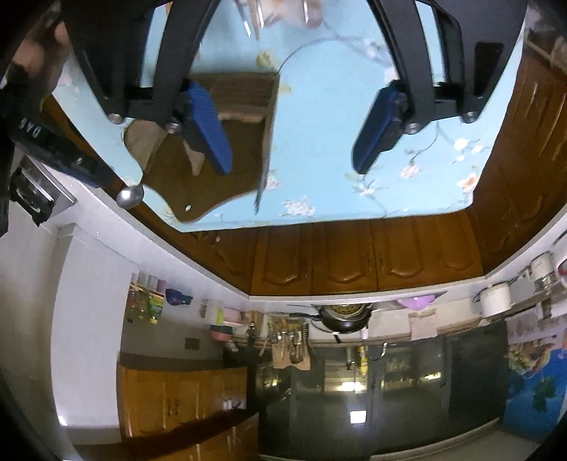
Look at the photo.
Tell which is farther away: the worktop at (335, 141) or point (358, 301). point (358, 301)
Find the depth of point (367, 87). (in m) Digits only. 0.228
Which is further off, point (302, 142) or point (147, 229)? point (147, 229)
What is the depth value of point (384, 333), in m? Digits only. 1.378
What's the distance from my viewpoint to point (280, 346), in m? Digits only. 1.350
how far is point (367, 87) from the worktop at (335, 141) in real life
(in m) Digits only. 0.103
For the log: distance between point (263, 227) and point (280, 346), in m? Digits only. 0.827
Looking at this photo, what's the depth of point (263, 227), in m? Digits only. 1.414
